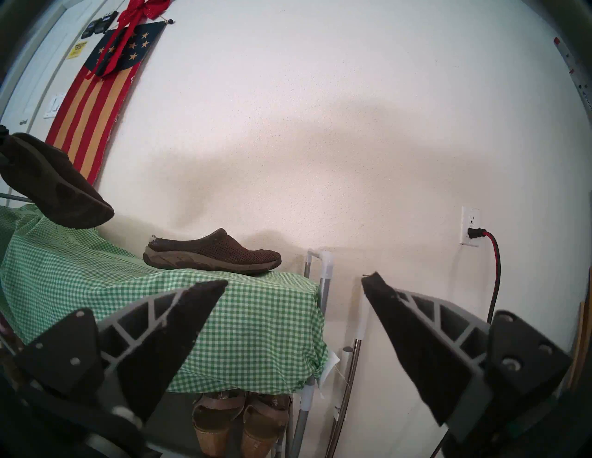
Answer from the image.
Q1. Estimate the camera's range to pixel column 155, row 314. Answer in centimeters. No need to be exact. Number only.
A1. 8

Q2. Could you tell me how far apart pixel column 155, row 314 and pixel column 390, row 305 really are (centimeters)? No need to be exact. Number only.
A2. 9

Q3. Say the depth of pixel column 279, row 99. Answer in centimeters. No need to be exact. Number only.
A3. 65

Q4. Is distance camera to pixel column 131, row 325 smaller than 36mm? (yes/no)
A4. no

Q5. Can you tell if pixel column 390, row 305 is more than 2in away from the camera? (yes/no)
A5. yes

